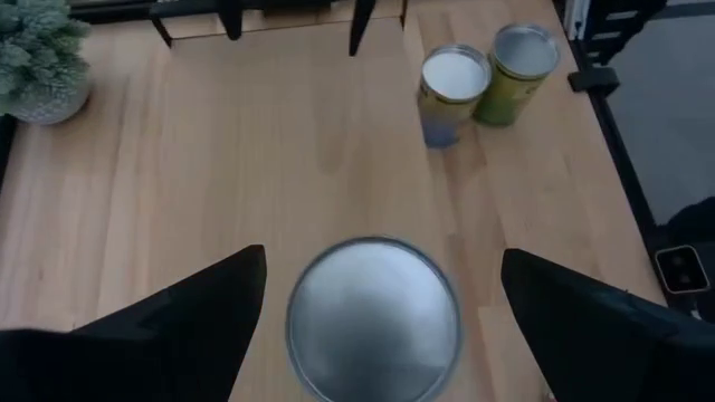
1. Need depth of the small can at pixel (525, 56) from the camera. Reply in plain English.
Roughly 35.9 cm.
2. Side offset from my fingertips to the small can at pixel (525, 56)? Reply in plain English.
Roughly 15.5 cm right for the small can at pixel (525, 56).
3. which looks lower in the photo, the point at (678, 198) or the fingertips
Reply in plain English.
The fingertips are lower in the photo.
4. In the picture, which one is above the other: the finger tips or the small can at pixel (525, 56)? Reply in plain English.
The small can at pixel (525, 56) appears above the finger tips in the picture.
